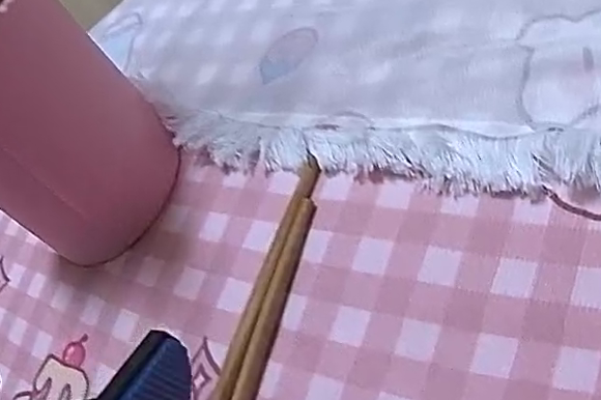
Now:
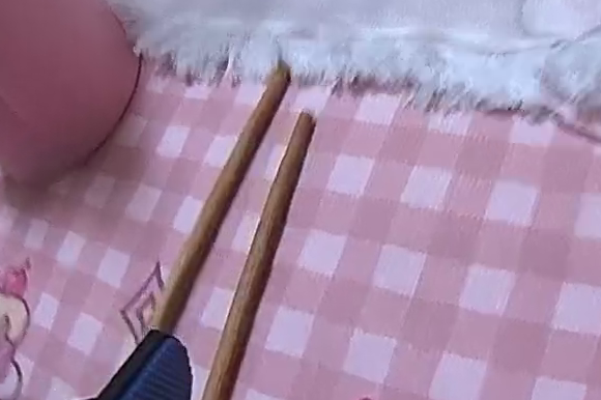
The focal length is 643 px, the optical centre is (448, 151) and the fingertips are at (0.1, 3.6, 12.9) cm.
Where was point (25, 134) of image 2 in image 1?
[76, 221]
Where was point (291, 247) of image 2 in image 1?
[323, 321]
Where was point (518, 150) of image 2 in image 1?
[521, 229]
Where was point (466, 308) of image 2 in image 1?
[476, 372]
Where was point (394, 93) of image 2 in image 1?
[409, 180]
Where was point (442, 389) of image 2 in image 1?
out of view
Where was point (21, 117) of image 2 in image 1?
[71, 206]
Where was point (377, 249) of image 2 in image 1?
[398, 321]
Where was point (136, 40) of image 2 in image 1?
[175, 134]
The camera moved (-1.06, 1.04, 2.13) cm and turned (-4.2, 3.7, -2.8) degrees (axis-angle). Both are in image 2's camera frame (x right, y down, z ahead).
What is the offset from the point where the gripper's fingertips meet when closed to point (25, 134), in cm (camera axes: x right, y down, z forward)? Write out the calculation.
Same point in image 1: (76, 221)
Lens distortion: too large to triangulate
Depth ≈ 19.4 cm
Right of the camera ≈ -15.2 cm
Down from the camera ≈ -0.6 cm
From the fingertips = (right, down, depth) - fingertips = (-15.2, -0.6, 19.4) - (0.1, 3.6, 12.9) = (-15.3, -4.2, 6.5) cm
Is that point where the fingertips would close? no
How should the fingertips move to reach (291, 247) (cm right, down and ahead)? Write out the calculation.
Same point in image 1: (323, 321)
Lens distortion: too large to triangulate
Depth ≈ 17.6 cm
Right of the camera = (x - centre x) * depth / focal length = (291 - 448) * 17.6 / 643 = -4.3 cm
Down from the camera = (y - centre y) * depth / focal length = (247 - 151) * 17.6 / 643 = 2.6 cm
From the fingertips = (right, down, depth) - fingertips = (-4.3, 2.6, 17.6) - (0.1, 3.6, 12.9) = (-4.4, -1.0, 4.7) cm
Is that point where the fingertips would close? no
